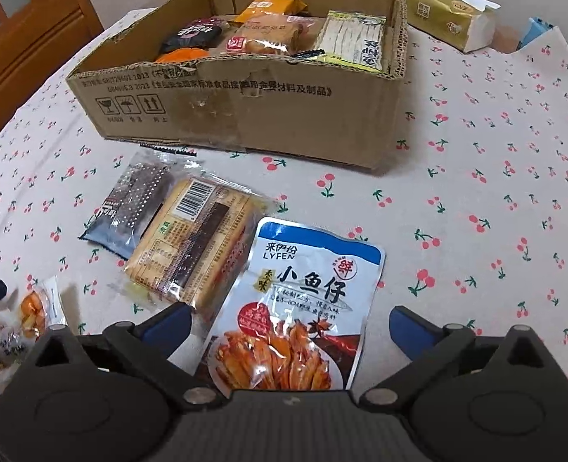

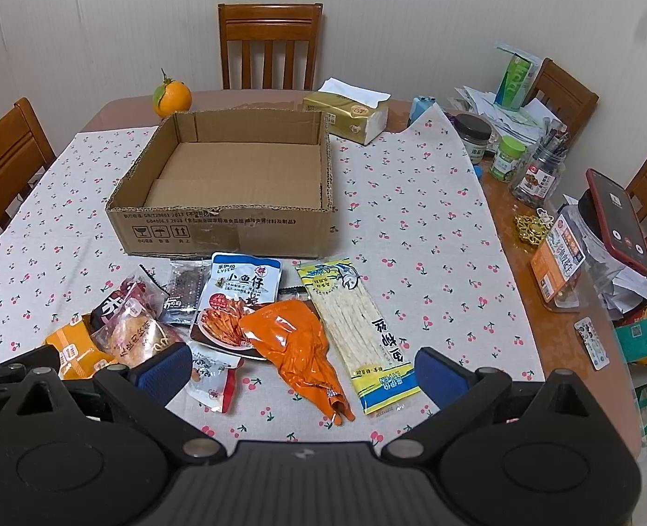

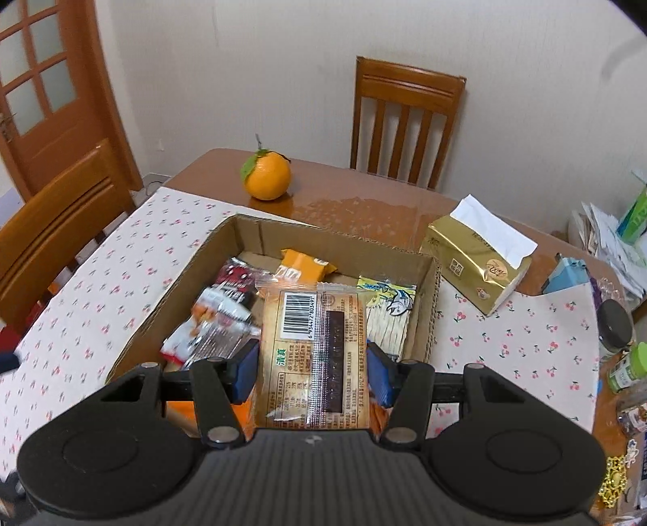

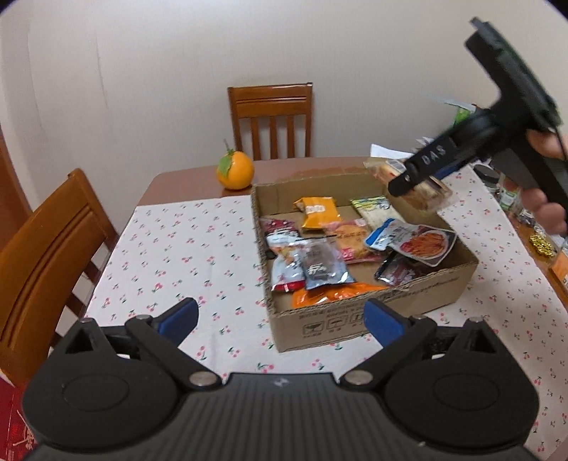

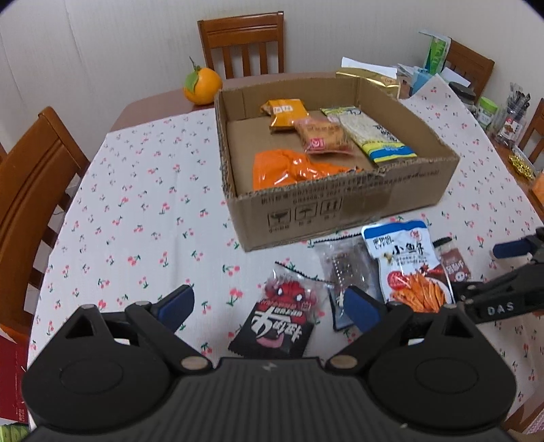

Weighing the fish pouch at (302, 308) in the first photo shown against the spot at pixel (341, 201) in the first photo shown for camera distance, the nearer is the fish pouch at (302, 308) in the first photo shown.
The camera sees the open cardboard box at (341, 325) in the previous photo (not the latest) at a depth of 24.8 cm.
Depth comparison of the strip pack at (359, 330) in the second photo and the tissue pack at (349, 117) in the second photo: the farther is the tissue pack.
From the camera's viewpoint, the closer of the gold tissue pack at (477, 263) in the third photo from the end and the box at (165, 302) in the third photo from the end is the box.
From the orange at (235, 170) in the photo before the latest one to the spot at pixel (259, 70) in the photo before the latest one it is 80.3 cm.
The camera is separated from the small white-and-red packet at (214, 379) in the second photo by 27.7 cm.
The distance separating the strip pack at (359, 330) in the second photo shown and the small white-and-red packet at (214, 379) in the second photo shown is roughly 14.5 cm.
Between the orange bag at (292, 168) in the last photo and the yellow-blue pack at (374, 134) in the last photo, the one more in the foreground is the orange bag.
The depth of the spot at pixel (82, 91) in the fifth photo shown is 91.4 cm.
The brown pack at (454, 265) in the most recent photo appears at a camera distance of 21.3 cm.
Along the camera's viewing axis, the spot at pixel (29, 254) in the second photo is 35.9 cm out.
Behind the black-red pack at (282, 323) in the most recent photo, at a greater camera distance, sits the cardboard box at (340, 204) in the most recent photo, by 3.4 cm.
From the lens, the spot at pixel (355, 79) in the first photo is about 13.7 cm away.
